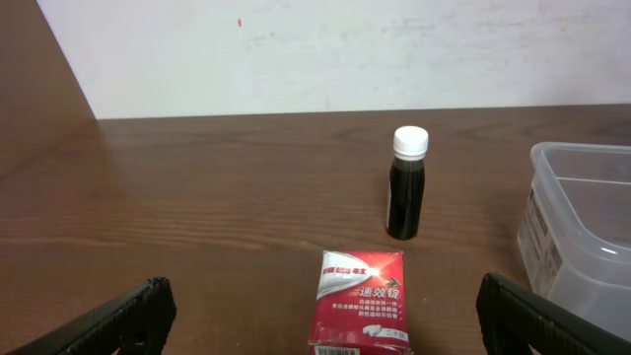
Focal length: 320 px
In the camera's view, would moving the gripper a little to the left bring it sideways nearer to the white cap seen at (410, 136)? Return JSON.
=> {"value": "no"}
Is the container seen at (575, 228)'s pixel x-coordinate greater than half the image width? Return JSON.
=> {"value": "yes"}
